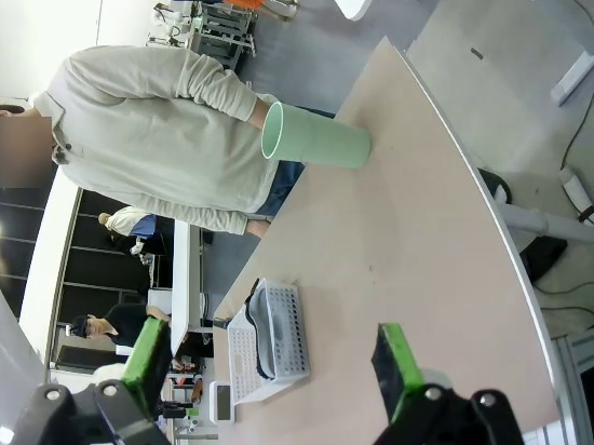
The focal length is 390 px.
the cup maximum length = 17.2 cm
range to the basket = 69.7 cm
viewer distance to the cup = 56.2 cm
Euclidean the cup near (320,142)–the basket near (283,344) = 37.6 cm
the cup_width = 7.4 cm
